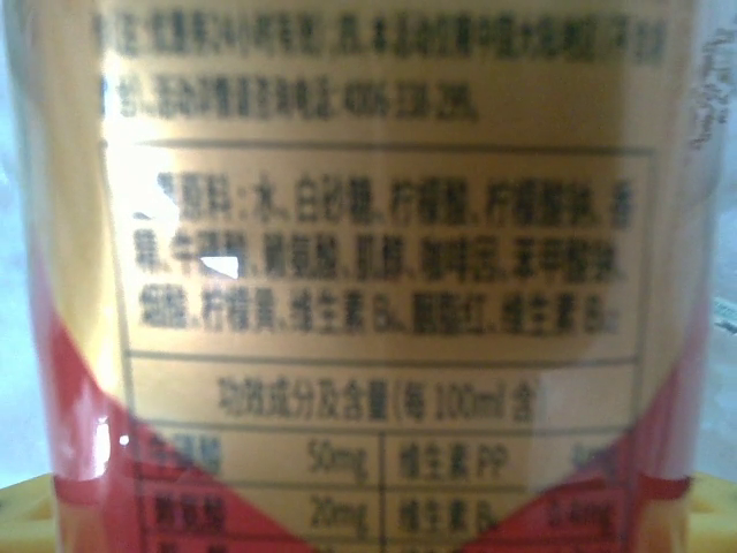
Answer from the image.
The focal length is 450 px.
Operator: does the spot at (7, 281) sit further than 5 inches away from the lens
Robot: yes
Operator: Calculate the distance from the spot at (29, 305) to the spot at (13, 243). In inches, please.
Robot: 2.2
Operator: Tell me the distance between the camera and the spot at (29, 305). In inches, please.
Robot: 12.1
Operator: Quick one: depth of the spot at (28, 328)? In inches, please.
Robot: 11.8
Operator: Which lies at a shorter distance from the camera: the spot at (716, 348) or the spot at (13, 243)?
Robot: spot at (716, 348)
